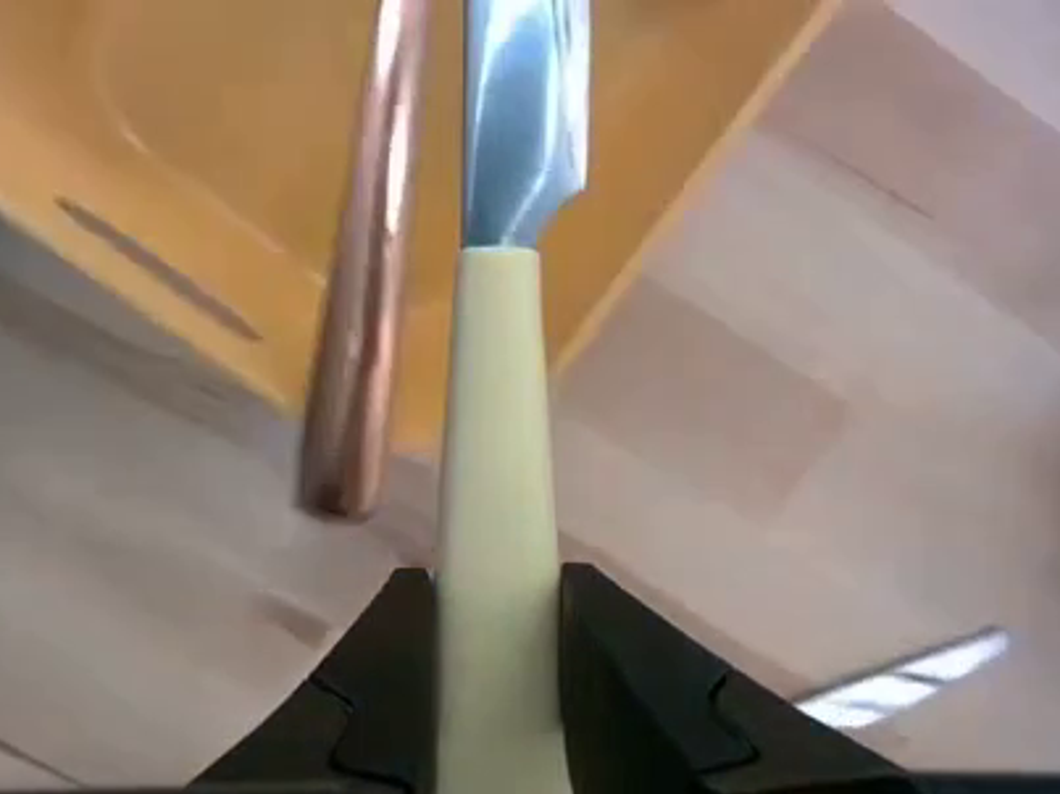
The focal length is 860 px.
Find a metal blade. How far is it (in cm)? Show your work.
Location: (532, 172)
Edge pixels: (466, 123), (587, 123)
Size in pixels = 587 - 466 = 121 px
Physical size: about 1.5 cm
Depth = focal length * physical size / size in pixels = 860 * 1.5 / 121 = 10.7 cm
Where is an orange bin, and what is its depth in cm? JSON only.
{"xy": [143, 119], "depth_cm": 21.5}
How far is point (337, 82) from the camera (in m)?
0.21
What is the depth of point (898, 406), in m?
0.24
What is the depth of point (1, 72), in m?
0.17
